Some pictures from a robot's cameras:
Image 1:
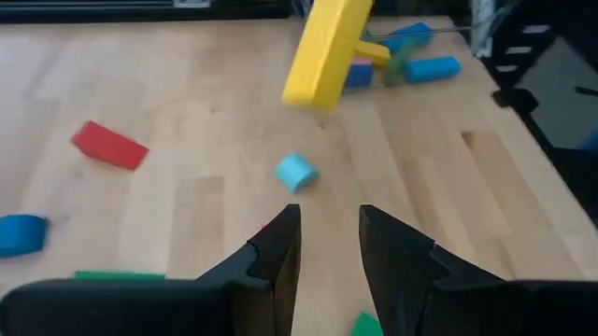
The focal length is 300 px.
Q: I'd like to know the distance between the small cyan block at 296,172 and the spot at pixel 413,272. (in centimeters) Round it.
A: 24cm.
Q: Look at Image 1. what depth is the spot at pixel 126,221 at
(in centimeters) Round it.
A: 28cm.
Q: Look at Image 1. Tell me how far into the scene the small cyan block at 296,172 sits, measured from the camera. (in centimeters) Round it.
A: 30cm.
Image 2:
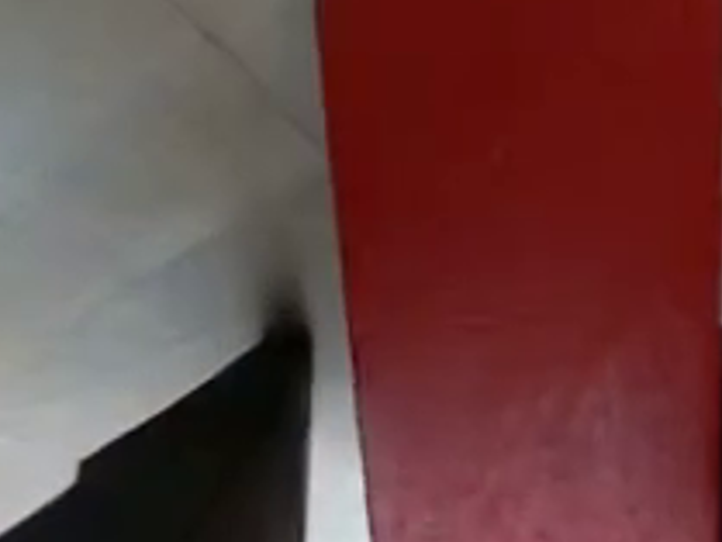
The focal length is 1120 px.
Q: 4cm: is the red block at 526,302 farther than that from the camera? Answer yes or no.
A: Yes.
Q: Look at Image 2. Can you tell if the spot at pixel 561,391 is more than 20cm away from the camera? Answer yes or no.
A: No.
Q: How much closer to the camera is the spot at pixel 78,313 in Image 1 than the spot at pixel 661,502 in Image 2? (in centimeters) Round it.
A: 6cm.
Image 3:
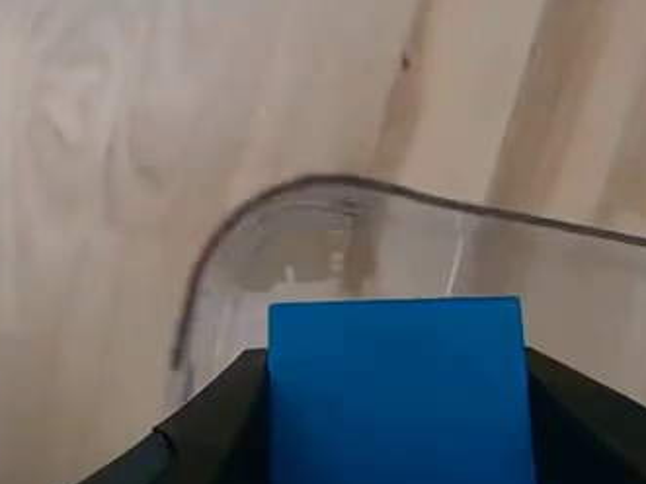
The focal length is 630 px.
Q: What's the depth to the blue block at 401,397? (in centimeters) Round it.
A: 9cm.
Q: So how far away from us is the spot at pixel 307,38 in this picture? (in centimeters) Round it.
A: 23cm.
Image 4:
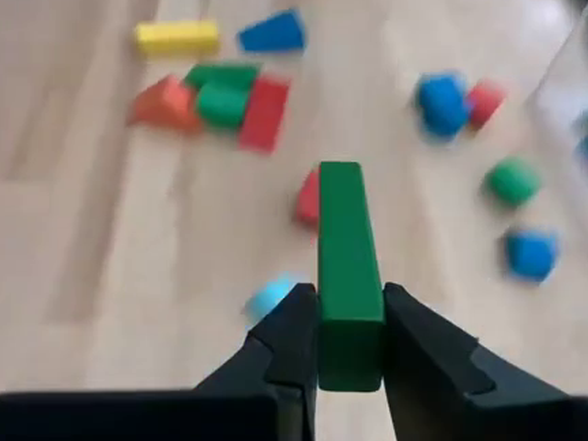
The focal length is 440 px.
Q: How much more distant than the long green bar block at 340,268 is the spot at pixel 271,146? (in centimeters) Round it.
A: 25cm.
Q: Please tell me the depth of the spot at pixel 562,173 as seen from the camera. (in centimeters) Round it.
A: 41cm.
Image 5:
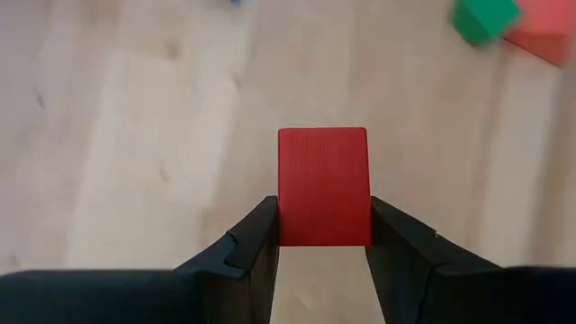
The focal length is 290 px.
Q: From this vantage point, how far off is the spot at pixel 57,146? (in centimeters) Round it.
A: 20cm.
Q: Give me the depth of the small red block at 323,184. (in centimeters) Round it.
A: 9cm.
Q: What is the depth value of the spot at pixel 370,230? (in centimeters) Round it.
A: 9cm.
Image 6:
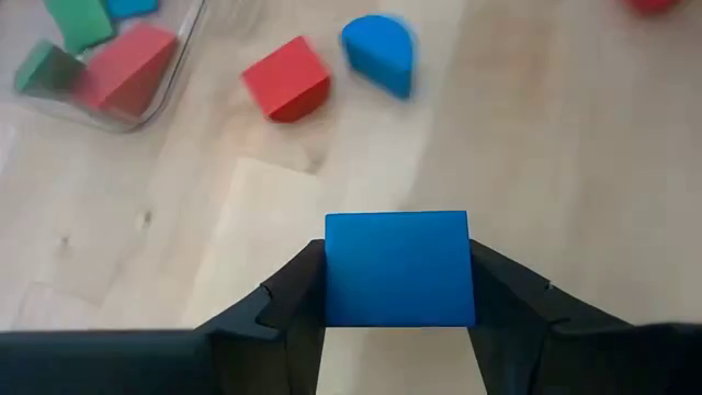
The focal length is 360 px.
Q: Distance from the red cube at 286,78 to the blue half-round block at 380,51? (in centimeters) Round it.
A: 5cm.
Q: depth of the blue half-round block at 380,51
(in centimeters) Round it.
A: 16cm.
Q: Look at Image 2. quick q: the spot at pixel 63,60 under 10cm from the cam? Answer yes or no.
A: Yes.
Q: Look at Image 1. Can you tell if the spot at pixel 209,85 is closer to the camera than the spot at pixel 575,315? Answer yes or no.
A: No.
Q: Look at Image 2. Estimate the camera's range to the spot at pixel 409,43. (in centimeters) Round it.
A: 7cm.
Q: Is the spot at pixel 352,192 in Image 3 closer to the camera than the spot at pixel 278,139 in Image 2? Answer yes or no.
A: No.
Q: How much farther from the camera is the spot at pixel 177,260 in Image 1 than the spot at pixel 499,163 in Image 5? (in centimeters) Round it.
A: 5cm.
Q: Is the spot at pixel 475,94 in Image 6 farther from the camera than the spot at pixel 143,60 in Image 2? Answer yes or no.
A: Yes.
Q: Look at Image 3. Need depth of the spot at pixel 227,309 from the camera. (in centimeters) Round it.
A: 24cm.
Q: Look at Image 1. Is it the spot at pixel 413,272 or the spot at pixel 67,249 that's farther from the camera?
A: The spot at pixel 67,249.
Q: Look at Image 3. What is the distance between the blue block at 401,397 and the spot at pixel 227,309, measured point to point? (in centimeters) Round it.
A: 15cm.
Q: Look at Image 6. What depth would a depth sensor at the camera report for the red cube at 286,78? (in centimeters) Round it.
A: 17cm.
